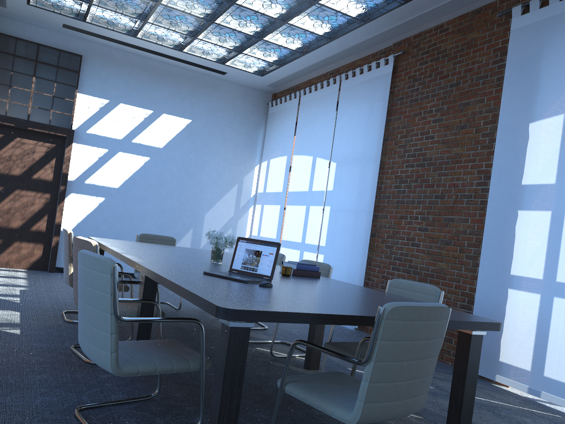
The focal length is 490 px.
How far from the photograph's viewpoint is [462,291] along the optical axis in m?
5.26

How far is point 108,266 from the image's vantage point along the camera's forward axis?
2339 mm

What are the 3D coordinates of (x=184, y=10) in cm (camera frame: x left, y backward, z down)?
(135, -671, -303)

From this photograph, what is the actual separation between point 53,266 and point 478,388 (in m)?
6.83

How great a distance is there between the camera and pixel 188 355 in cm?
276

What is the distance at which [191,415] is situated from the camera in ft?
9.60

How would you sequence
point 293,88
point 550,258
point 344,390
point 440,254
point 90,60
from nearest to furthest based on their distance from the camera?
point 344,390, point 550,258, point 440,254, point 90,60, point 293,88

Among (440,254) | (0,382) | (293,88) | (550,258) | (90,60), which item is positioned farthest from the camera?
(293,88)

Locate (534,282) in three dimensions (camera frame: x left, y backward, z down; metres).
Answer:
(-2.30, -4.46, 0.47)

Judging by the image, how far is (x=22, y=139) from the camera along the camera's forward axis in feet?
26.3

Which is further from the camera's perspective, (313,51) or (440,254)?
(313,51)

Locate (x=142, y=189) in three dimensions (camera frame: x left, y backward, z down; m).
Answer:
(2.56, -8.94, -0.78)

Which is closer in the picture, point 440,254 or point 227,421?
point 227,421

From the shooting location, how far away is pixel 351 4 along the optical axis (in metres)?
5.89

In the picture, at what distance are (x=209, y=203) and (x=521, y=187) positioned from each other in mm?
6120

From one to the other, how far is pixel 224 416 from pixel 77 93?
7669 millimetres

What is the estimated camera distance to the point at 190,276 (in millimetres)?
3078

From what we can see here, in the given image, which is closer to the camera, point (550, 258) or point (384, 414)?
point (384, 414)

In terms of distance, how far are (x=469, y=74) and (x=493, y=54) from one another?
0.33 m

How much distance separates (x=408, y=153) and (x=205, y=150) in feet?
14.7

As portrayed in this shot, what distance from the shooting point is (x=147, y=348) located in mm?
2776

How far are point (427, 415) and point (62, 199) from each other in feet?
22.8
